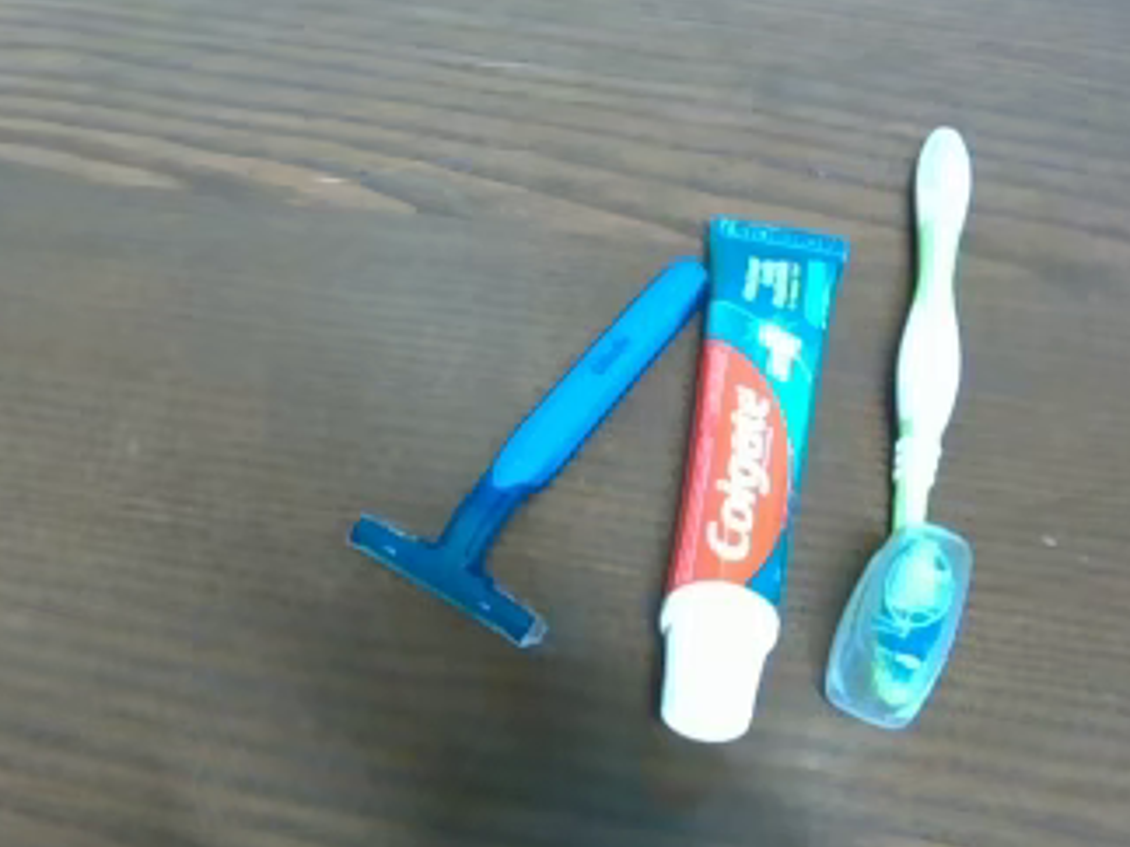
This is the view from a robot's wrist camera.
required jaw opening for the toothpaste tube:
0.021 metres
